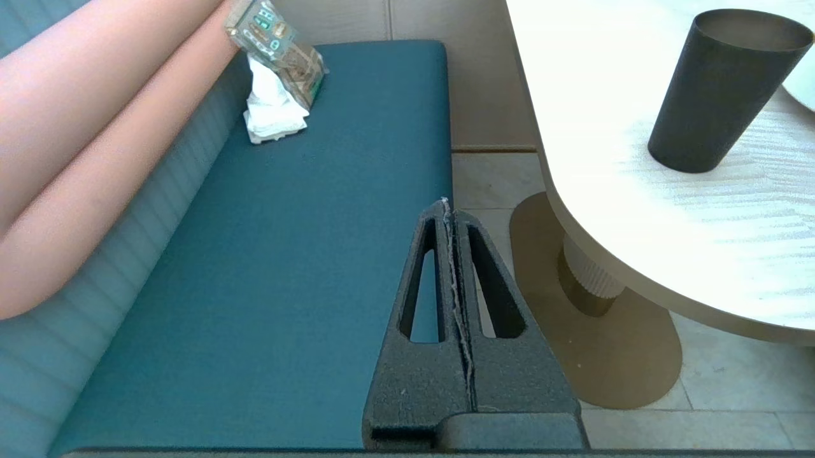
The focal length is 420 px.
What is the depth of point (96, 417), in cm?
55.3
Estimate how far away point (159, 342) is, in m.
0.620
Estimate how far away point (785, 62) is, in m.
0.292
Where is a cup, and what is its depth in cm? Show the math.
Location: (719, 89)
Endpoints: (680, 53), (757, 114)
Span in pixels = sqrt((757 - 680)^2 + (114 - 53)^2) = 98 px
Actual span ≈ 7.8 cm
Depth = focal length * actual span / span in pixels = 420 * 7.8 / 98 = 33.4 cm
